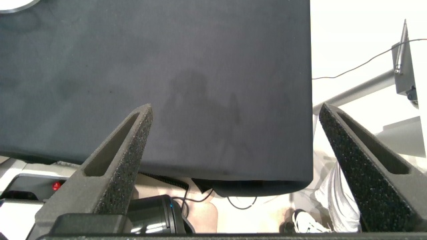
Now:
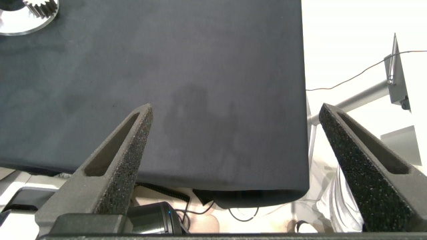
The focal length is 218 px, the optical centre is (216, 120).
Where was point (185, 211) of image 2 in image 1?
[183, 199]
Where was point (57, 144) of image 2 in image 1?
[51, 131]
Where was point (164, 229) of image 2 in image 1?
[166, 223]
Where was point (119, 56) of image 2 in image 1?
[116, 38]
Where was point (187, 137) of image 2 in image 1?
[188, 125]
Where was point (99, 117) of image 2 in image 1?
[95, 103]
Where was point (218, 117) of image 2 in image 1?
[220, 104]
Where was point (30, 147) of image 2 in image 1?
[23, 134]
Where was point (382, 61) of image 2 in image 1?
[389, 50]
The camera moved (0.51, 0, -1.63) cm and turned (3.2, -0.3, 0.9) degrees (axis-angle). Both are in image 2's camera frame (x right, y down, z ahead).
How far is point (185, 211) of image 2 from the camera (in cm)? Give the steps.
In image 1: (183, 199)
Lens distortion: small
Without the rotation = (183, 199) rotated by (-3.2, 0.3, -0.9) degrees = (185, 214)
Parallax in y = 214 − 211 = 3 px, too small to triangulate
Depth ≈ 103.4 cm
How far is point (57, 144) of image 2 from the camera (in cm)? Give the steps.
In image 1: (51, 131)
Lens distortion: small
Without the rotation = (51, 131) rotated by (-3.2, 0.3, -0.9) degrees = (52, 146)
Parallax in x = 52 − 57 = -5 px, too small to triangulate
Depth ≈ 33.8 cm
